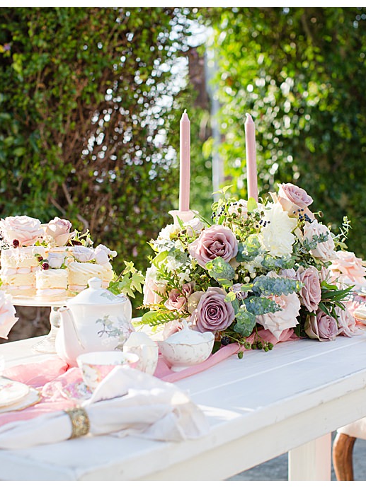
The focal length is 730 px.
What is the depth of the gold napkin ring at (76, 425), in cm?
98.9
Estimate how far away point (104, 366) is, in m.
1.148
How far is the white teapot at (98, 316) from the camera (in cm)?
129.2
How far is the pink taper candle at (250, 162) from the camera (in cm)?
165.1
